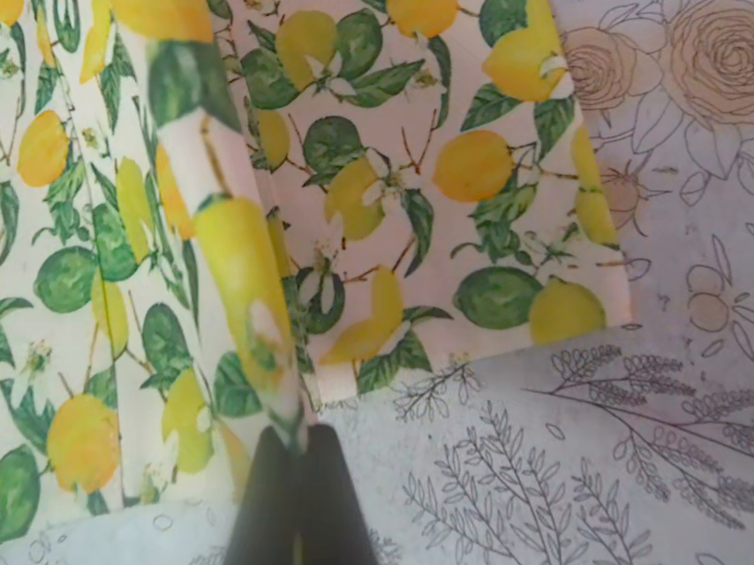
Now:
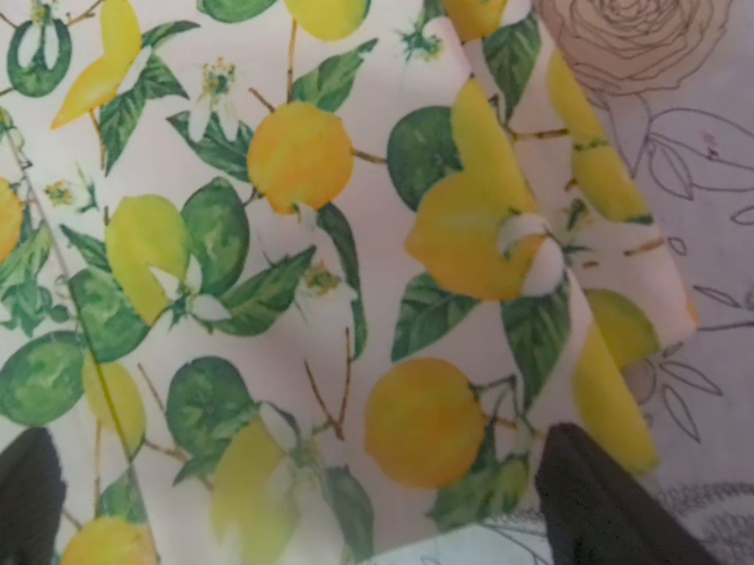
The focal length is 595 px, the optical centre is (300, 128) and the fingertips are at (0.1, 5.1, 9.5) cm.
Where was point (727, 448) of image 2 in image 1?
out of view
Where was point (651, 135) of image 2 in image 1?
[740, 153]
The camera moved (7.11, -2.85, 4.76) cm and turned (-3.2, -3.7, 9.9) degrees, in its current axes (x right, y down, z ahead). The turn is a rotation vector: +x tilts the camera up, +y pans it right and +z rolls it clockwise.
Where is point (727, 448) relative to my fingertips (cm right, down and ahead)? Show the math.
Same point in image 1: out of view, so can't triangulate
Depth ≈ 11.6 cm
Right of the camera ≈ 8.3 cm
Down from the camera ≈ 5.8 cm
From the fingertips = (right, down, depth) − fingertips = (8.3, 5.8, 11.6) − (0.1, 5.1, 9.5) = (8.2, 0.7, 2.1) cm
Between the fingers? no
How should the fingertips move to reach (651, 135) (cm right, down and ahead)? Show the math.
Same point in image 1: (740, 153)
Lens distortion: small
Without the rotation = (740, 153) rotated by (3.2, 3.7, -9.9) degrees = (798, 37)
Shift in x = 798 − 651 = 147 px
Pixels from centre = 798 − 300 = 498 px
Depth = (focal length × move right − pixels from centre × move ahead) / shift = (595 × 7.11 − 498 × 4.76) / 147 = (4230.45 − 2370.48) / 147 = 1859.97 / 147 = 12.7 cm
Right of the camera = (x − centre x) × depth / focal length = (651 − 300) × 12.7 / 595 = 7.5 cm
Down from the camera = (y − centre y) × depth / focal length = (135 − 128) × 12.7 / 595 = 0.1 cm
From the fingertips = (right, down, depth) − fingertips = (7.5, 0.1, 12.7) − (0.1, 5.1, 9.5) = (7.4, -5.0, 3.2) cm
Between the fingers? no
